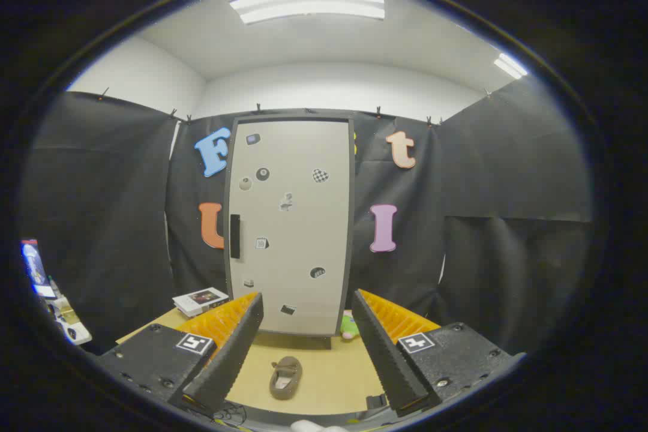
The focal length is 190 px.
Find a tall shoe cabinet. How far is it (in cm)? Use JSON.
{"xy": [291, 228], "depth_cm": 54.6}
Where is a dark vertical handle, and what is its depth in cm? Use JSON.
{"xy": [236, 235], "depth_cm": 55.8}
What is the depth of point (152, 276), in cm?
95.4
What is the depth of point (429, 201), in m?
1.029
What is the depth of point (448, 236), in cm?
92.0
